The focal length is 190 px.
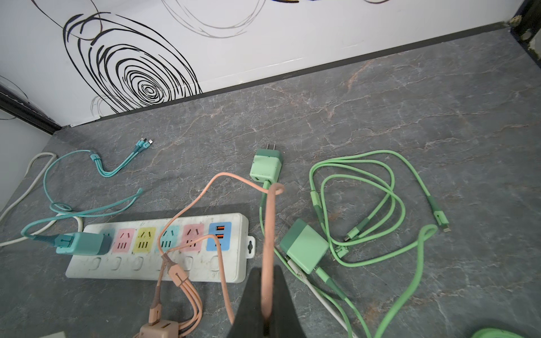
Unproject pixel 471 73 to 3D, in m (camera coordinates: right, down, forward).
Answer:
(0.306, -0.131, 0.279)

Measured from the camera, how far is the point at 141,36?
15.75 inches

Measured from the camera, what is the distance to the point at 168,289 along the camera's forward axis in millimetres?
272

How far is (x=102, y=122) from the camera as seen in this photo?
54.2 centimetres

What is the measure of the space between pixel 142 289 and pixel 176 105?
367 mm

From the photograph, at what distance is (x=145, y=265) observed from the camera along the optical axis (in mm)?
267

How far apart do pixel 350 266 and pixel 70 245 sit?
36.9 cm

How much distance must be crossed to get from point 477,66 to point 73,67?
0.83 meters

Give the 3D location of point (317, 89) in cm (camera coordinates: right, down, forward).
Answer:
(9.8, -13.7, 35.5)

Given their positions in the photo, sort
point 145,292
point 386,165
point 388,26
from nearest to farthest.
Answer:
point 386,165, point 145,292, point 388,26

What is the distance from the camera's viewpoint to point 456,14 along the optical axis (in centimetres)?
31.6

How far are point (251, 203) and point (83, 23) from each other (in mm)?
495

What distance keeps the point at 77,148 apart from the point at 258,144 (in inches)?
21.15

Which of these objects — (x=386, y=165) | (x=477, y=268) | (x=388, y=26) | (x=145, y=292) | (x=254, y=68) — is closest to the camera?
(x=477, y=268)

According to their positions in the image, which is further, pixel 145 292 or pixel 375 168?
pixel 145 292

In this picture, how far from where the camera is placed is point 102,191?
411 millimetres

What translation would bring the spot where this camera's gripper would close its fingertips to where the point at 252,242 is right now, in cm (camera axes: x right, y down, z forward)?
(-1.9, 4.6, 16.8)

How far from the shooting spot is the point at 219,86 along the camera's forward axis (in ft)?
1.57

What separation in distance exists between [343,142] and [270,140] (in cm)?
12.1

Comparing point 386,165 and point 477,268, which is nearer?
point 477,268

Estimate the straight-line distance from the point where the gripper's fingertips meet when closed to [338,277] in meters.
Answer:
0.17

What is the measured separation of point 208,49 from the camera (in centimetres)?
40.9

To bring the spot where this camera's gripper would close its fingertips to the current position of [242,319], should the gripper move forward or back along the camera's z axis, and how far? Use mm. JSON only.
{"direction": "back", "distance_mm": 32}

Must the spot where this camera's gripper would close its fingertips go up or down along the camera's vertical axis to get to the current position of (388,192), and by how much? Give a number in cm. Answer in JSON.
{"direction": "up", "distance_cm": 2.3}

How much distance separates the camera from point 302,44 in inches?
14.93

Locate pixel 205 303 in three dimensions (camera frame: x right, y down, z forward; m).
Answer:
(-0.079, 0.167, 0.250)

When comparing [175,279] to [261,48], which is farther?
[261,48]
